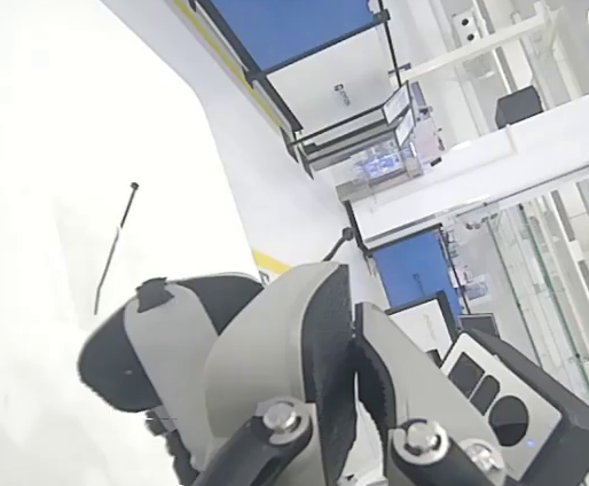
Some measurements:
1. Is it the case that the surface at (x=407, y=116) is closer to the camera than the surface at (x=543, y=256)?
yes
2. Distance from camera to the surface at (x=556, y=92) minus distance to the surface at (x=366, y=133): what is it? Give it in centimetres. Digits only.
84
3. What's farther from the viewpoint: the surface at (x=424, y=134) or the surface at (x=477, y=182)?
surface at (x=424, y=134)
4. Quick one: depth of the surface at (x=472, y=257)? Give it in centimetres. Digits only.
502
